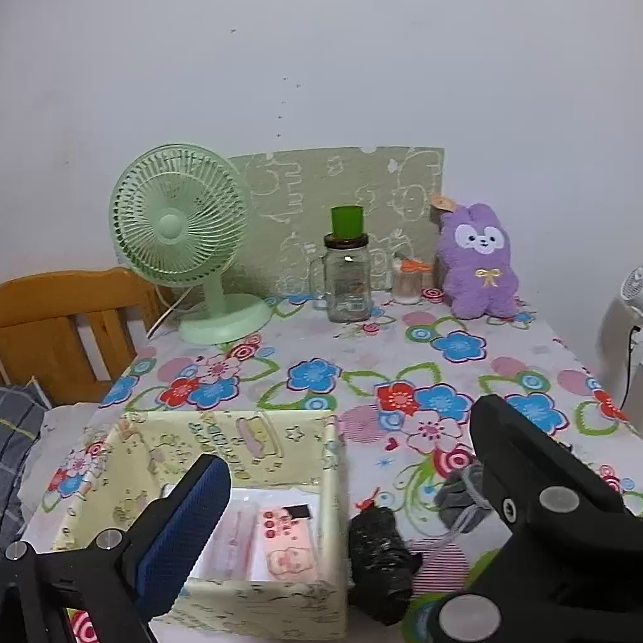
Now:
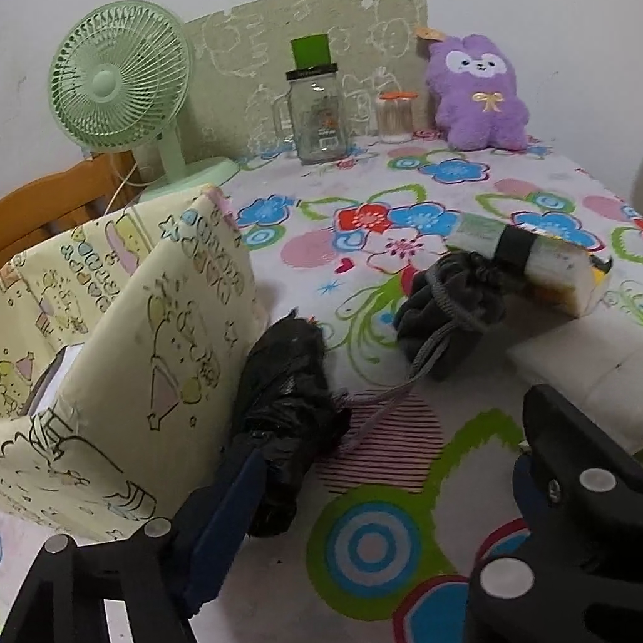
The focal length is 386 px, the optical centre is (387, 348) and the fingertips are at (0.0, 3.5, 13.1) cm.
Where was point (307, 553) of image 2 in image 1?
[402, 629]
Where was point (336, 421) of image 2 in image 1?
[415, 561]
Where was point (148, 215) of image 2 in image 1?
[278, 421]
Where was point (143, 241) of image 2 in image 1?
[270, 437]
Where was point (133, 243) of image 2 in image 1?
[261, 436]
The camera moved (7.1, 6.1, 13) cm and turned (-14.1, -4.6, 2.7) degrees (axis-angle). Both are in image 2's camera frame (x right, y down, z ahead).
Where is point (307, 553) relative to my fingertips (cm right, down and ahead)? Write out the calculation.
In image 1: (402, 629)
Lens distortion: too large to triangulate
Depth ≈ 13.6 cm
Right of the camera ≈ -3.2 cm
Down from the camera ≈ 8.1 cm
From the fingertips = (right, down, depth) - fingertips = (-3.2, 8.1, 13.6) - (0.0, 3.5, 13.1) = (-3.2, 4.6, 0.5) cm
Between the fingers? no
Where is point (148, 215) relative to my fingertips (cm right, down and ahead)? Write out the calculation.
In image 1: (278, 421)
Lens distortion: too large to triangulate
Depth ≈ 17.5 cm
Right of the camera ≈ -13.3 cm
Down from the camera ≈ -7.4 cm
From the fingertips = (right, down, depth) - fingertips = (-13.3, -7.4, 17.5) - (0.0, 3.5, 13.1) = (-13.3, -10.9, 4.4) cm
Between the fingers? no
